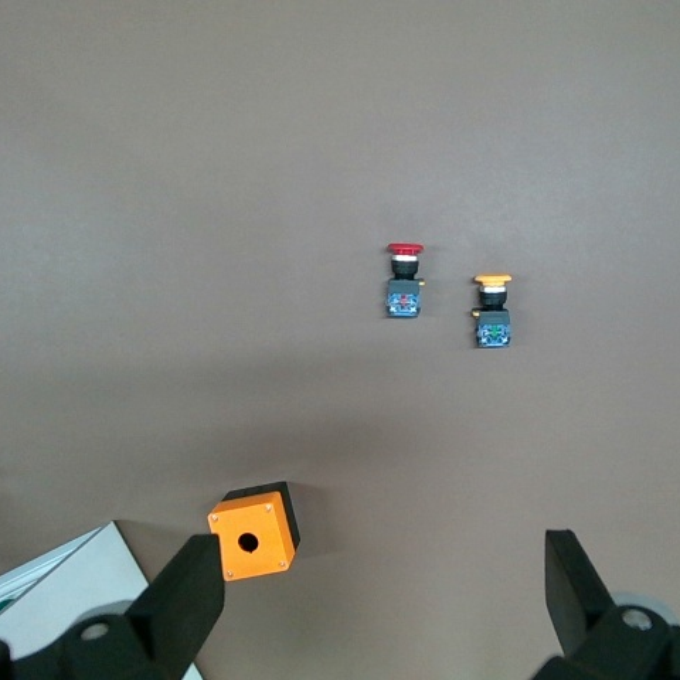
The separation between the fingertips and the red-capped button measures 17 in.
